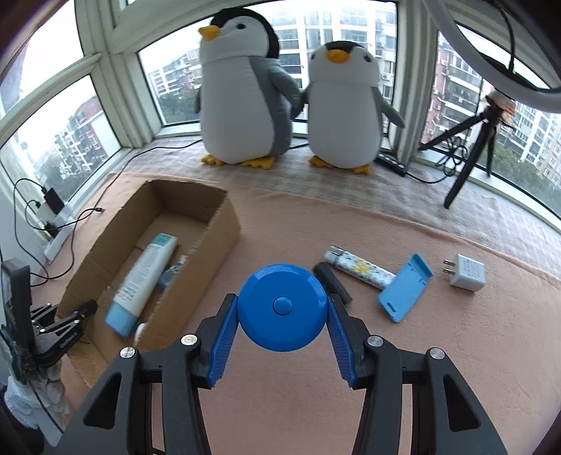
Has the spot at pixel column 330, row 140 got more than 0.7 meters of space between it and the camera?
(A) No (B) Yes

A

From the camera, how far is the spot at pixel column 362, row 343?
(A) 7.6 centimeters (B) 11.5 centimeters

A

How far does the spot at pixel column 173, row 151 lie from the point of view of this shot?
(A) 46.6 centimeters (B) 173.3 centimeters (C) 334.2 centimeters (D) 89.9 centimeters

A

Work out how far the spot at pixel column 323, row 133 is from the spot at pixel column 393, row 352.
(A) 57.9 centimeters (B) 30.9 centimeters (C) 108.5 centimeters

B

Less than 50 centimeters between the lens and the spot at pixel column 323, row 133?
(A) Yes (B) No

A

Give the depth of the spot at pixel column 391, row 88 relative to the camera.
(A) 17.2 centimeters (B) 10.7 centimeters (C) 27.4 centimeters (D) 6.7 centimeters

C

